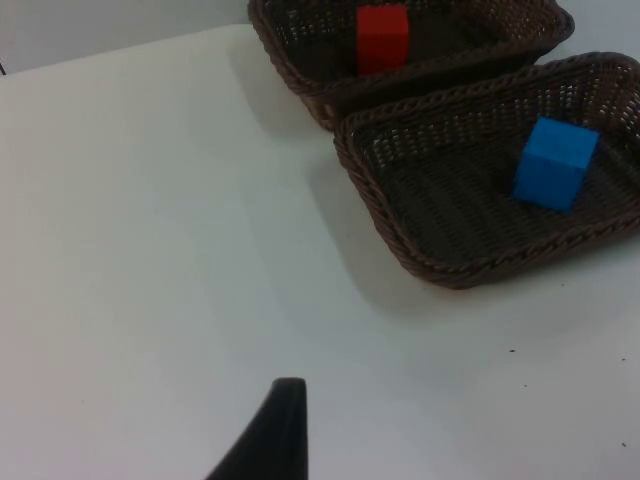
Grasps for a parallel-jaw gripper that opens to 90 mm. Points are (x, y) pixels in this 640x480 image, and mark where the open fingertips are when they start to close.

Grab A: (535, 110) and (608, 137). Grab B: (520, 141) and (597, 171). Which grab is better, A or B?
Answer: B

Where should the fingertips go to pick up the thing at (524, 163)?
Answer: [[509, 157], [595, 183]]

